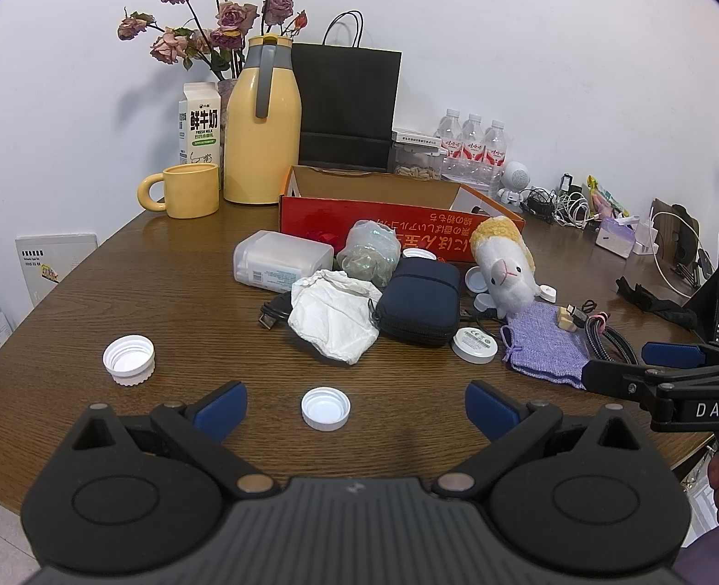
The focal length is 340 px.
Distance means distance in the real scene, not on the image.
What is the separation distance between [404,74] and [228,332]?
73.7 centimetres

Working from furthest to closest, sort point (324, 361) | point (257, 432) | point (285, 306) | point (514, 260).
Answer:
point (514, 260) → point (285, 306) → point (324, 361) → point (257, 432)

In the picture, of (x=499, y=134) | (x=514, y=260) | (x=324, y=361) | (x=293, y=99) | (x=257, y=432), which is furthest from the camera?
(x=499, y=134)

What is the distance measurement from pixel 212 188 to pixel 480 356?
1.528ft

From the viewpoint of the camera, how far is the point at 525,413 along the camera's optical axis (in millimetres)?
95

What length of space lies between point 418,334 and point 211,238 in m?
0.32

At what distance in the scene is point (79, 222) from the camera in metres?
0.76

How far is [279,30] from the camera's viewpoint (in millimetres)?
609

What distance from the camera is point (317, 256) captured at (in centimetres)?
31.9

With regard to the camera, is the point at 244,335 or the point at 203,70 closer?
the point at 244,335

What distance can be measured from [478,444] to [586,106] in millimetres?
1042

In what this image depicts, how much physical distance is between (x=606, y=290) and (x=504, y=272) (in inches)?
12.13

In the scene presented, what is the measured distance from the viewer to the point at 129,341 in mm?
211

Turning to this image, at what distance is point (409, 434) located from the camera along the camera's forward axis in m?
0.20

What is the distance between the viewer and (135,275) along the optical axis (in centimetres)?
32.6

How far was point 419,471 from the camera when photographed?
0.576 feet

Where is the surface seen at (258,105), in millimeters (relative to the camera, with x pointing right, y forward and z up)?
(-158, 467, 296)

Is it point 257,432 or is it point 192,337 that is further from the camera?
point 192,337

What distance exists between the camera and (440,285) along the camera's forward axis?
0.31 meters

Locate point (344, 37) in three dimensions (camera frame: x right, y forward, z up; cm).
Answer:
(-3.3, 64.0, 59.5)

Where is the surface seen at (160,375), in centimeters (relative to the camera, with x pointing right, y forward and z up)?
(-14.3, 21.2, -5.9)

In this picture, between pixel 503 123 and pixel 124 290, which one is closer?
pixel 124 290

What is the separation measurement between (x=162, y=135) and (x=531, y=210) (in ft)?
3.24
